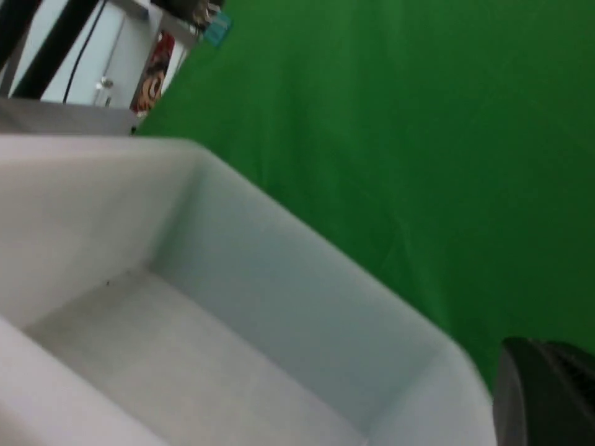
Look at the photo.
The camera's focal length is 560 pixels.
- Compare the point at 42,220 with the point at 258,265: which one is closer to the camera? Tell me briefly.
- Closer: the point at 42,220
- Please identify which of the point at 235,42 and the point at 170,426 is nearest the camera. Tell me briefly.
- That would be the point at 170,426.
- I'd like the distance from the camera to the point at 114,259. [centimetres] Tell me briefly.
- The depth is 51.7 cm.
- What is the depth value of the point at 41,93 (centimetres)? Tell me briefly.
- The point at 41,93 sits about 95.3 cm away.
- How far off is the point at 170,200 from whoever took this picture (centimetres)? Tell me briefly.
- About 56.4 cm from the camera.
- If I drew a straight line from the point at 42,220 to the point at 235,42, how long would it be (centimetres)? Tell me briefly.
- I get 30.4 cm.
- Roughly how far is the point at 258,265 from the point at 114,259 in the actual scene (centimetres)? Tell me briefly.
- Close to 14.9 cm.
